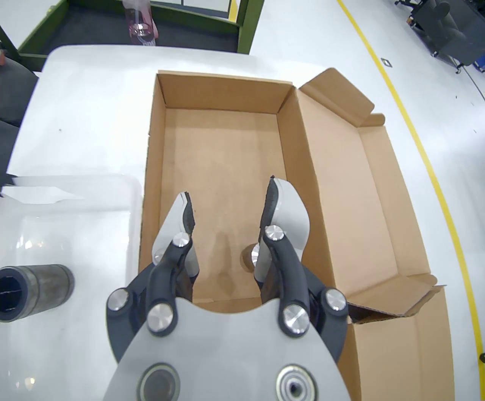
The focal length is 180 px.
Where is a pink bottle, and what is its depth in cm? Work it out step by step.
Location: (141, 23)
Edges: (127, 25), (153, 19)
Apparent size = sqrt((153 - 127)^2 + (25 - 19)^2) = 27 px
Physical size: about 8.0 cm
Depth = focal length * physical size / apparent size = 180 * 8.0 / 27 = 53.3 cm
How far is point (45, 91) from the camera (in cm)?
29.0
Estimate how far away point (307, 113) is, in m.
0.278
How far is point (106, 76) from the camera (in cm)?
31.8
